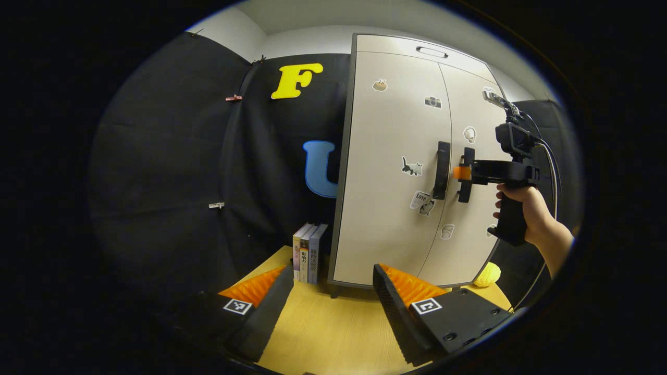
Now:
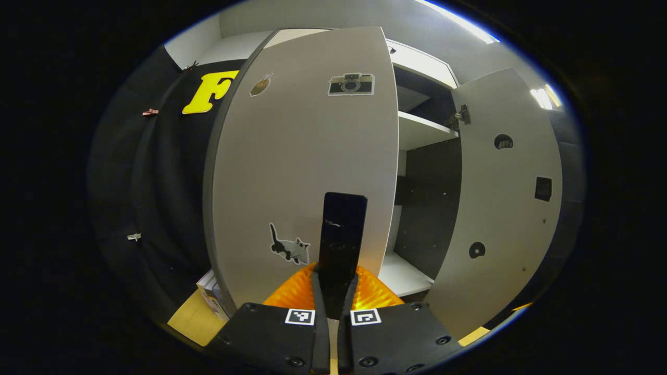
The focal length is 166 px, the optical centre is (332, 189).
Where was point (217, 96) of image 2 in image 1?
[302, 84]
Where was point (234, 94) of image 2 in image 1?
[354, 88]
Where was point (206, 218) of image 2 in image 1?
[346, 160]
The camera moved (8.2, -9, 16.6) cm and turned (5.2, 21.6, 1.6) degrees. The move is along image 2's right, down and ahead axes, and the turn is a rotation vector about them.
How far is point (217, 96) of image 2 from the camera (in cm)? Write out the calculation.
Same point in image 1: (302, 84)
Lens distortion: too large to triangulate
Depth by eye ≈ 48.7 cm
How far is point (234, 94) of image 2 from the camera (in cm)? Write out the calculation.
Same point in image 1: (354, 88)
Lens distortion: too large to triangulate
Depth by eye ≈ 19.4 cm
